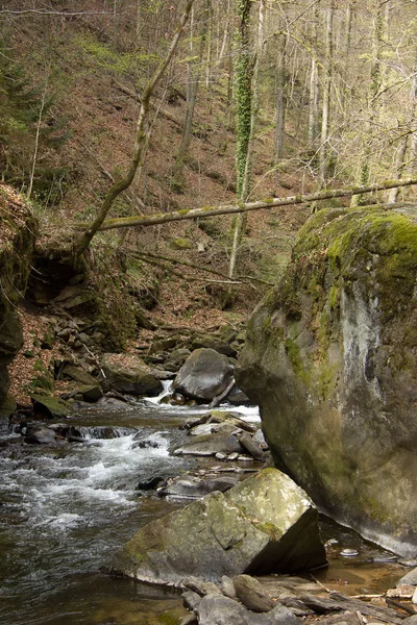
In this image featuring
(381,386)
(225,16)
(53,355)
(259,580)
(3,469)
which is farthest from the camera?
(225,16)

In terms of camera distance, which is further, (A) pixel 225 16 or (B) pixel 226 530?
(A) pixel 225 16

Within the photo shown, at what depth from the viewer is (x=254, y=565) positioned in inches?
180

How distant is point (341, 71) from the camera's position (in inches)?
511

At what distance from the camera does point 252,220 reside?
1062 inches

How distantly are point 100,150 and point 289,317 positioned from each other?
19.3 meters

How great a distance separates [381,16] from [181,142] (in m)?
14.2

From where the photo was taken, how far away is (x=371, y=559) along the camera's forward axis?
16.5 feet

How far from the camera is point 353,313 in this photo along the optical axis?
5906mm

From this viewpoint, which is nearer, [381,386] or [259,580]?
[259,580]

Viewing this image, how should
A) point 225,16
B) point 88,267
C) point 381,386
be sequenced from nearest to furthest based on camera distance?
point 381,386 < point 88,267 < point 225,16

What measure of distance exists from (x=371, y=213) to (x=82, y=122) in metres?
21.5

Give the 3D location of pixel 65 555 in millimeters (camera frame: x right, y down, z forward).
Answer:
(-1290, 2190, 5293)

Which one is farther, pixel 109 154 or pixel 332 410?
pixel 109 154

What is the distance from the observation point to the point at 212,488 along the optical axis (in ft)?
22.8

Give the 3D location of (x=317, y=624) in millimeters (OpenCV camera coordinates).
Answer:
(650, 1864, 3512)

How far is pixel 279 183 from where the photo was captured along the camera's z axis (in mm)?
30594

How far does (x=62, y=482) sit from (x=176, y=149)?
24202 millimetres

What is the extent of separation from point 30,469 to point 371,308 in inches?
204

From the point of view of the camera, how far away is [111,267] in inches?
702

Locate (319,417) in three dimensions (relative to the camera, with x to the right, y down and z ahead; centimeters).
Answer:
(117, 111, 622)

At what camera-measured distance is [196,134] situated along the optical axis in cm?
3256

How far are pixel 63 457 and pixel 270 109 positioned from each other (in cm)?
3913
